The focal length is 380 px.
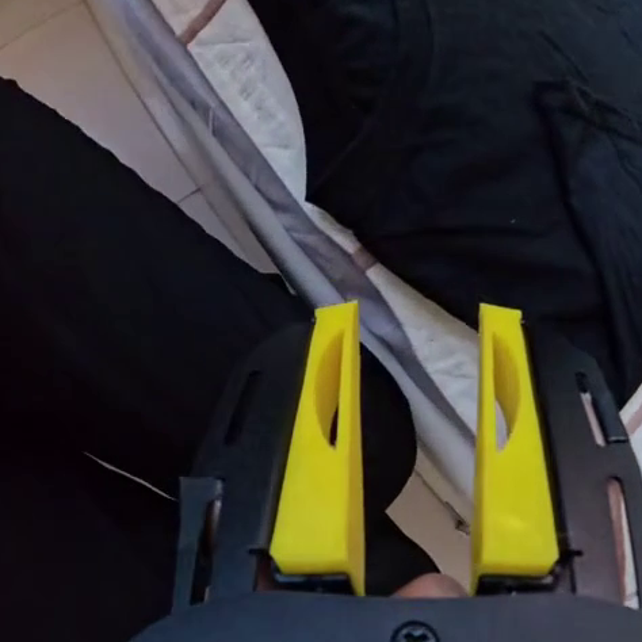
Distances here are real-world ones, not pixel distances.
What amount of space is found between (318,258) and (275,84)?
124 mm

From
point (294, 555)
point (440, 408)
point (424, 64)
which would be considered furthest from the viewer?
point (440, 408)

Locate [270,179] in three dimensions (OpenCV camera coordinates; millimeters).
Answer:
(-38, -98, 263)

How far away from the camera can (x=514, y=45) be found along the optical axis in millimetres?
213

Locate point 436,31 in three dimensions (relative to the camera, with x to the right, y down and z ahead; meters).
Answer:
(0.062, -0.191, 0.202)

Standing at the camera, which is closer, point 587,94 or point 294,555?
point 294,555

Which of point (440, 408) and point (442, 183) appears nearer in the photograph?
point (442, 183)

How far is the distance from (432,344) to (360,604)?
21.4cm

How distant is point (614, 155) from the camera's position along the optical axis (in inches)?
8.79

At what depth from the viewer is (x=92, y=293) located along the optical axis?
0.623ft

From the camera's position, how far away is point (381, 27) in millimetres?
201

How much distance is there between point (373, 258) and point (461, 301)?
2.48 inches

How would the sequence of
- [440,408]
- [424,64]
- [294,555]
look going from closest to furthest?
[294,555] < [424,64] < [440,408]

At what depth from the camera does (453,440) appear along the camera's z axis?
28.9 centimetres

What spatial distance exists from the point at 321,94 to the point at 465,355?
0.636 feet

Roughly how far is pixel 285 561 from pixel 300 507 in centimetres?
1.1

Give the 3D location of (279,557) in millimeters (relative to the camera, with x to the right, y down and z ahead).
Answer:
(-10, 43, 63)

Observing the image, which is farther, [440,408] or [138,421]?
[440,408]

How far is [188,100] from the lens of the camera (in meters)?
0.280

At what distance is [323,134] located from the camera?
0.729 feet

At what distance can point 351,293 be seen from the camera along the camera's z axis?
0.273 m

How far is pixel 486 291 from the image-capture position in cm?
21.8

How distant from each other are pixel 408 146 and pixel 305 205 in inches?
3.03
